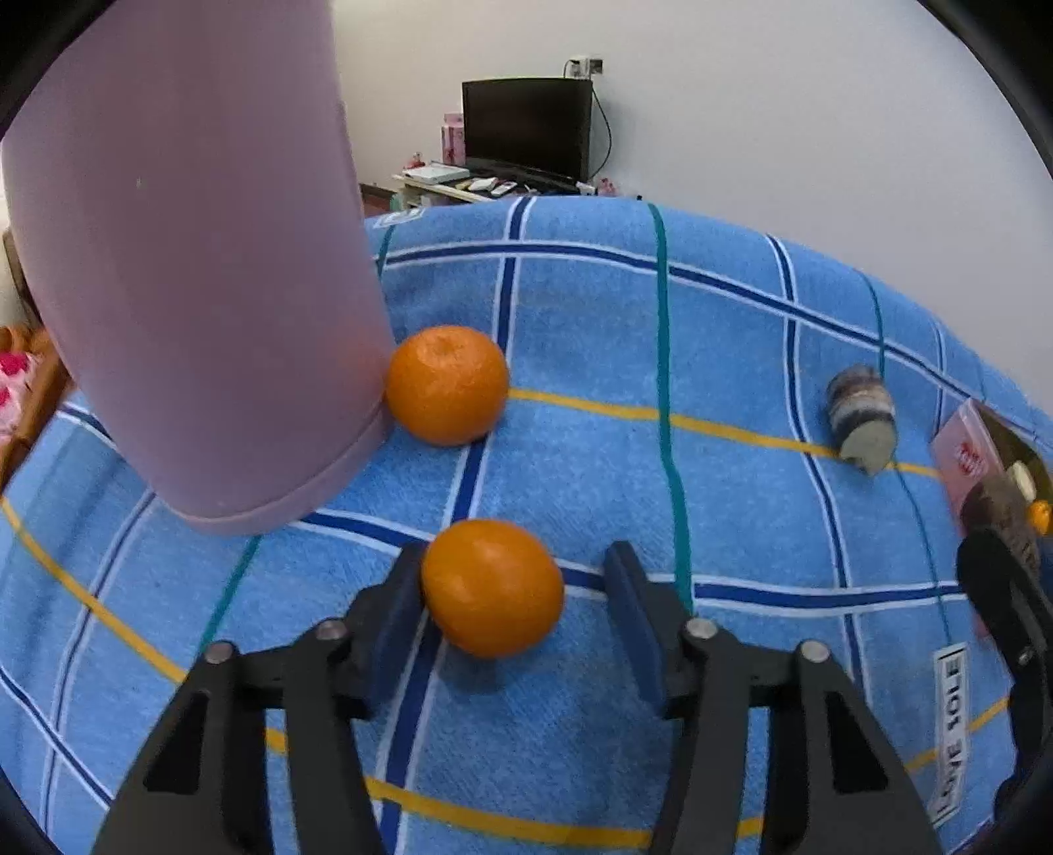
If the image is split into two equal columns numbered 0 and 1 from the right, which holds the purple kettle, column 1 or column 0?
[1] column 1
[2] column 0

1

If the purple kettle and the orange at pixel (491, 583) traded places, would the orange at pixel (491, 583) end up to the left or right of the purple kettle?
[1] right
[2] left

2

